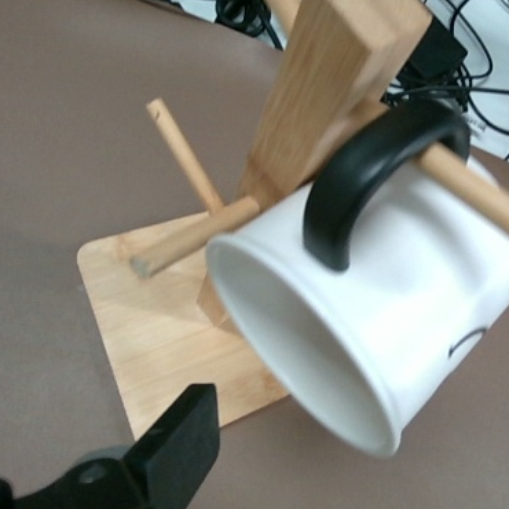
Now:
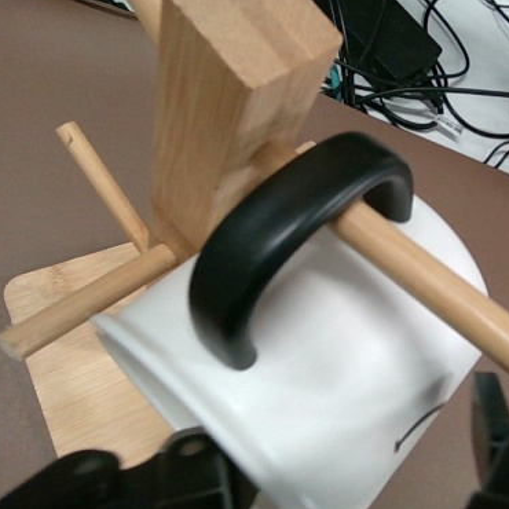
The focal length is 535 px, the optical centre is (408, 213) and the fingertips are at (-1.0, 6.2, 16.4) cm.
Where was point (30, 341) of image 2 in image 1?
[158, 262]
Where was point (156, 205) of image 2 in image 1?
[252, 160]
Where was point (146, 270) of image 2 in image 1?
[237, 216]
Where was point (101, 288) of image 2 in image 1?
[200, 229]
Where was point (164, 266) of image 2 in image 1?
[250, 214]
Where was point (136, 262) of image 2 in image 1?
[226, 212]
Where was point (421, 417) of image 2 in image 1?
[470, 332]
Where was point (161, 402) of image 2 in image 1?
[259, 313]
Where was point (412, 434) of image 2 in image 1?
[461, 345]
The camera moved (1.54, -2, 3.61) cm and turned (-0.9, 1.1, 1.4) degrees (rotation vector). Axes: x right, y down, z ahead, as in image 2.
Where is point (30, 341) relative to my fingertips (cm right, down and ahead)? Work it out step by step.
Same point in image 1: (158, 262)
Lens distortion: small
Corrected for the turn = (158, 262) rotated by (0.9, -1.1, -1.4) degrees = (147, 260)
Parallax in x = 147 − 30 = 117 px
Pixels from centre = 147 − 408 = -261 px
Depth = (focal length × move right − pixels from centre × move ahead) / parallax = (535 × 1.54 − (-261) × 3.61) / 117 = (823.9 − (-942.21)) / 117 = 1766.11 / 117 = 15.1 cm
Right of the camera ≈ -10.8 cm
Down from the camera ≈ 3.7 cm
Offset = (right, down, depth) − fingertips = (-10.8, 3.7, 15.1) − (-1.0, 6.2, 16.4) = (-9.8, -2.5, -1.3) cm
Would the fingertips close on that exact spot? no
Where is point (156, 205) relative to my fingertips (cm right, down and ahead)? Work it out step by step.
Same point in image 1: (252, 160)
Lens distortion: small
Corrected for the turn = (252, 160) rotated by (0.9, -1.1, -1.4) degrees = (239, 155)
Parallax in x = 239 − 156 = 83 px
Pixels from centre = 239 − 408 = -169 px
Depth = (focal length × move right − pixels from centre × move ahead) / parallax = (535 × 1.54 − (-169) × 3.61) / 83 = (823.9 − (-610.09)) / 83 = 1433.99 / 83 = 17.3 cm
Right of the camera = (x − centre x) × depth / focal length = (156 − 408) × 17.3 / 535 = -8.1 cm
Down from the camera = (y − centre y) × depth / focal length = (205 − 213) × 17.3 / 535 = -0.3 cm
Offset = (right, down, depth) − fingertips = (-8.1, -0.3, 17.3) − (-1.0, 6.2, 16.4) = (-7.1, -6.5, 0.9) cm
Would the fingertips close on that exact spot? no
